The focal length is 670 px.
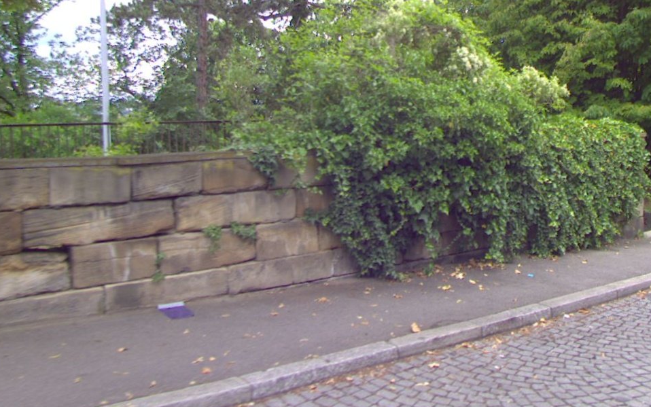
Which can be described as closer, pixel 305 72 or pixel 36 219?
pixel 36 219

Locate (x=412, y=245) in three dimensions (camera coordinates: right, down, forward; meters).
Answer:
(0.86, 0.40, 6.72)

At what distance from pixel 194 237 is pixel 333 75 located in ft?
6.96

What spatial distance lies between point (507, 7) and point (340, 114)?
8781 mm

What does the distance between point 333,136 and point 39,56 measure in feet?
85.4

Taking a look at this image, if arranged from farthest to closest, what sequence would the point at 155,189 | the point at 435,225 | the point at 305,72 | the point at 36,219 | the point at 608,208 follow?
the point at 608,208 → the point at 435,225 → the point at 305,72 → the point at 155,189 → the point at 36,219

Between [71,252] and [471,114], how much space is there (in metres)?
3.97

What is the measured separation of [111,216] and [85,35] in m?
24.2

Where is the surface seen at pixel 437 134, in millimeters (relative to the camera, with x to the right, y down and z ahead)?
(1089, -639, 6463)

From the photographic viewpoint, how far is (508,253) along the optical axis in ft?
24.9

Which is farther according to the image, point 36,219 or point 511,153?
point 511,153

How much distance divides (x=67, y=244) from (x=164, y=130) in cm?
2559

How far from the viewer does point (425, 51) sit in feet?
22.5

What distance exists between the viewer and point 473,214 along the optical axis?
272 inches

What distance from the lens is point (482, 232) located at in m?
7.42

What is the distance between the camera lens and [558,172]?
7760mm

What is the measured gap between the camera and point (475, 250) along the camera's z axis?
740 centimetres

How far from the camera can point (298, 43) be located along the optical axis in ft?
24.1

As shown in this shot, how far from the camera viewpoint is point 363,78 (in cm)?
698

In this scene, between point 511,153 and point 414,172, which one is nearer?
point 414,172

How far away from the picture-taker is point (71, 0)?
88.3ft

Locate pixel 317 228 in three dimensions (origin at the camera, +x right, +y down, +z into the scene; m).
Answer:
(-0.07, 0.21, 6.08)

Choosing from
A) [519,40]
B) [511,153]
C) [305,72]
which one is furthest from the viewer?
[519,40]
